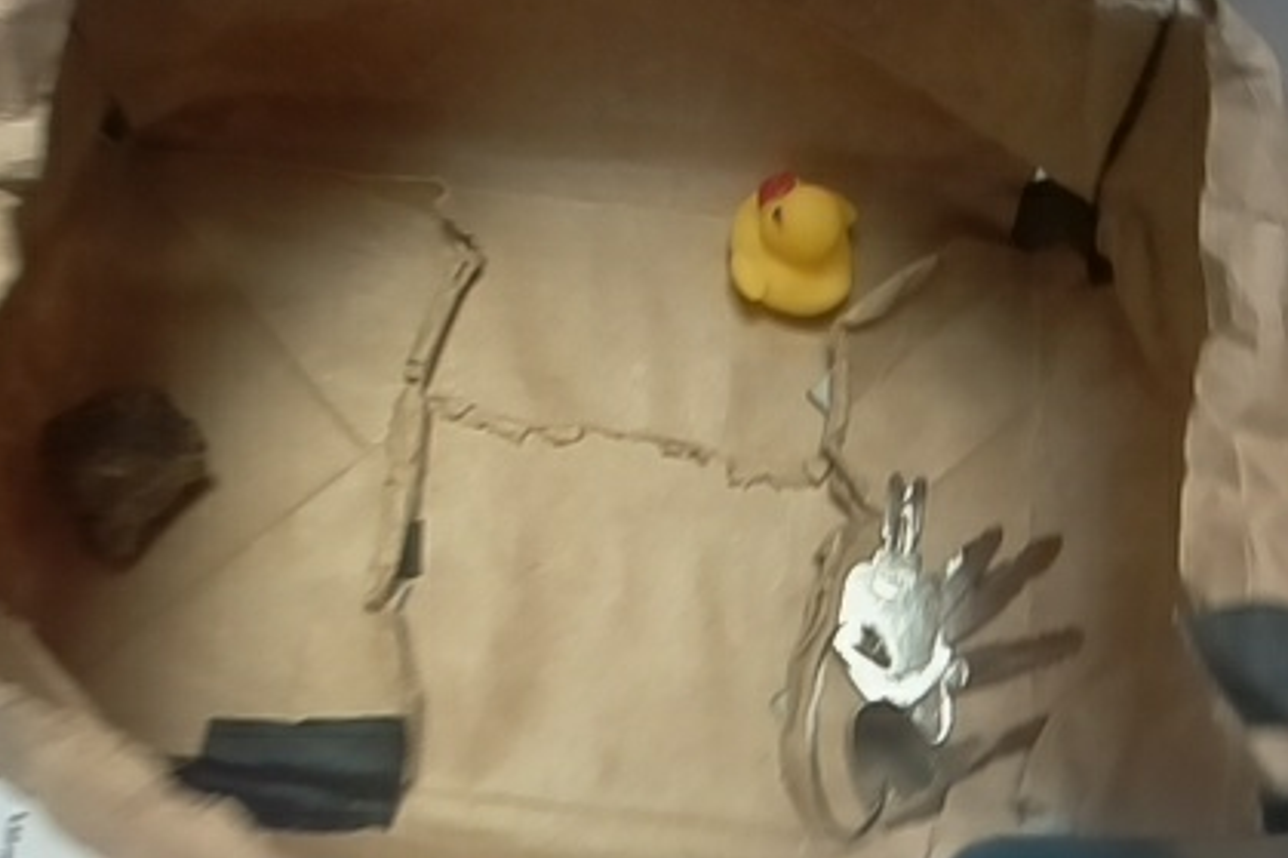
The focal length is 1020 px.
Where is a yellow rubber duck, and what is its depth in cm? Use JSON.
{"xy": [788, 229], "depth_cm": 23.5}
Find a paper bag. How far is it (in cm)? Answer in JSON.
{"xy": [379, 179], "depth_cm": 26.0}
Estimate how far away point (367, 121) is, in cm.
25.7
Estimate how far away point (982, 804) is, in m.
0.236
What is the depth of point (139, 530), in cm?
24.0
